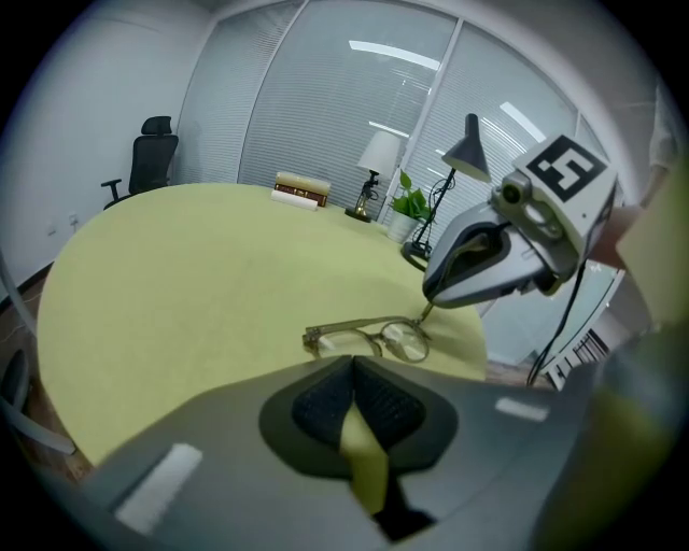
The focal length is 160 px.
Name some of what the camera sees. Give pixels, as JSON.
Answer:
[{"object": "glasses", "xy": [371, 336]}]

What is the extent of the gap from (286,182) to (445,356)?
0.73m

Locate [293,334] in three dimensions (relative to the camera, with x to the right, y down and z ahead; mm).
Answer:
(-47, 53, 132)

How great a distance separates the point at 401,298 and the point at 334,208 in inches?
24.49

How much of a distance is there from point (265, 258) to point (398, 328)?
0.638ft

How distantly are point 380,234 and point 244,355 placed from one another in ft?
1.83

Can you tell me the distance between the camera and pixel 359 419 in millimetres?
90

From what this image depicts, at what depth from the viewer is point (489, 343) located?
1041mm

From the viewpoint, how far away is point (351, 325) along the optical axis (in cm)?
15.8

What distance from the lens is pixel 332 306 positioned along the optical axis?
178mm

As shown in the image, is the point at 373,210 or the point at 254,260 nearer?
the point at 254,260

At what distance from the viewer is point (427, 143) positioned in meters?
0.71

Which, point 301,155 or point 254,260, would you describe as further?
point 301,155

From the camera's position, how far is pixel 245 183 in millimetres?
1004

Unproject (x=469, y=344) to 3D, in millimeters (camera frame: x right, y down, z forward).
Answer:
(179, 106, 193)

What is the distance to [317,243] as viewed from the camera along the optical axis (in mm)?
307

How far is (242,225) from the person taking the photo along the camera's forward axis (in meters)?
0.27

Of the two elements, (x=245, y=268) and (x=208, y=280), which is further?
(x=245, y=268)
